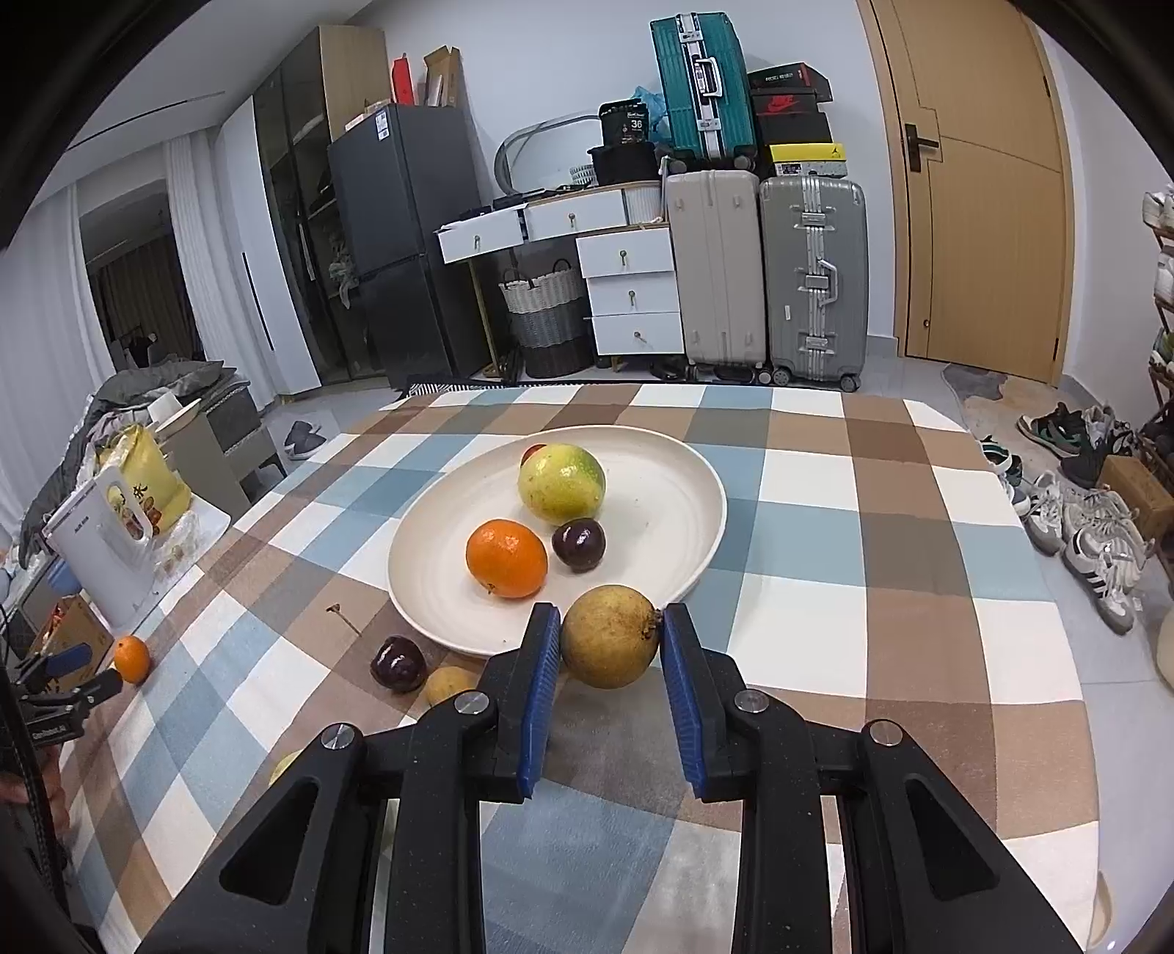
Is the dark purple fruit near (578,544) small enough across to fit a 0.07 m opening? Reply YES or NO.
YES

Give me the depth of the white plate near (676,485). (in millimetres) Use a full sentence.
From the lens, the white plate near (676,485) is about 299 mm away.

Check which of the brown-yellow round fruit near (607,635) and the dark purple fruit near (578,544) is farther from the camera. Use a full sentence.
Given the brown-yellow round fruit near (607,635) and the dark purple fruit near (578,544), the farther one from the lens is the dark purple fruit.

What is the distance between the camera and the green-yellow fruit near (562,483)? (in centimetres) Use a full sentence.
The camera is separated from the green-yellow fruit near (562,483) by 26.1 cm.

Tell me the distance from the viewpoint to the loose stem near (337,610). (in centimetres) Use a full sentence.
In camera coordinates, the loose stem near (337,610) has a depth of 25.9 cm.

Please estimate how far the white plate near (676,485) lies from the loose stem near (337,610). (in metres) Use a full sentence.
The distance from the white plate near (676,485) to the loose stem near (337,610) is 0.247 m.

